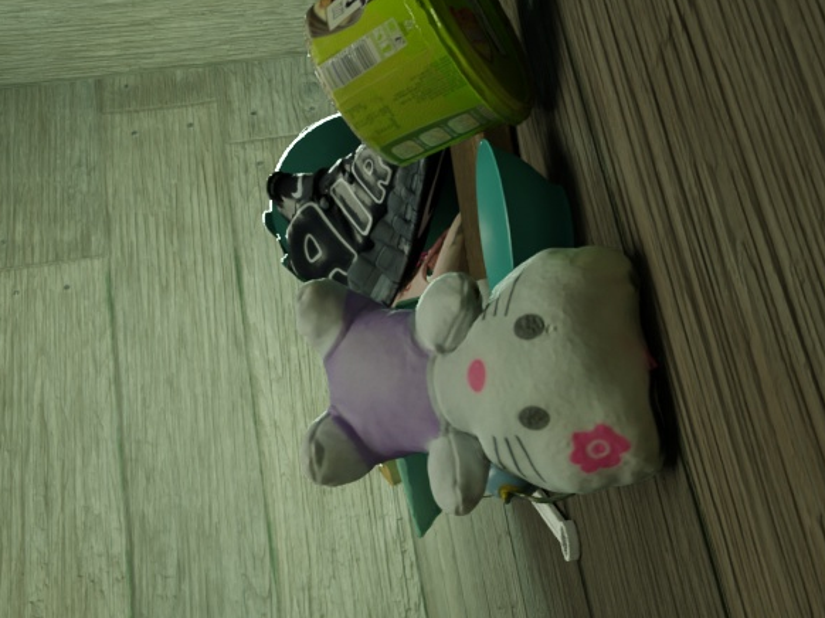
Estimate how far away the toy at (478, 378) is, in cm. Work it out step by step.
Edges: (304, 439), (661, 441)
Physical size ≈ 19.2 cm
Size in the image = sqrt((661 - 304)^2 + (441 - 439)^2) = 357 px
Focal length ≈ 1300 px
Distance from the camera = focal length * physical size / size in the image = 1300 * 19.2 / 357 = 69.9 cm
